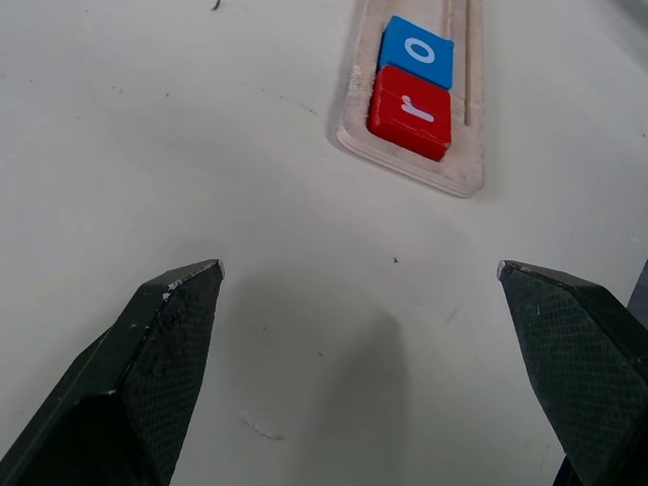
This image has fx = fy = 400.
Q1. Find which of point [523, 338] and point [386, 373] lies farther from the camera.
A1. Point [386, 373]

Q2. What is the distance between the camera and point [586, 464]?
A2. 6.8cm

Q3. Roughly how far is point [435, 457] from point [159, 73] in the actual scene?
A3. 14.0cm

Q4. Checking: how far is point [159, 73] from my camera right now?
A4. 12.7cm

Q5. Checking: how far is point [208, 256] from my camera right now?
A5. 10.7cm

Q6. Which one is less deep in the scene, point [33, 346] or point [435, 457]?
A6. Point [33, 346]

